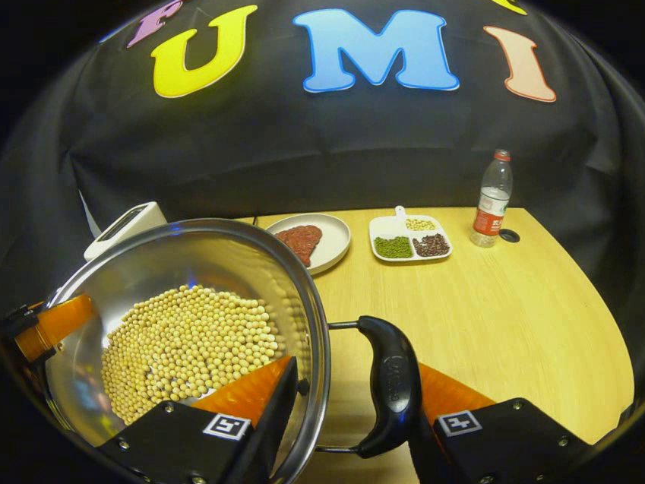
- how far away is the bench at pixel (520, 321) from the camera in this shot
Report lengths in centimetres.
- The camera is 26 centimetres from the bench at pixel (520, 321).
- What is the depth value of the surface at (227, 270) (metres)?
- 0.20 metres.
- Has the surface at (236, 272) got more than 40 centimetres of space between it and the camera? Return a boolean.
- false
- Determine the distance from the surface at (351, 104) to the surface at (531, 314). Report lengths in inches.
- I'd say 22 inches.
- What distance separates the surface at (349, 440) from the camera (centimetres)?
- About 18 centimetres from the camera.
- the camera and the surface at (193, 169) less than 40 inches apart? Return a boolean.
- true
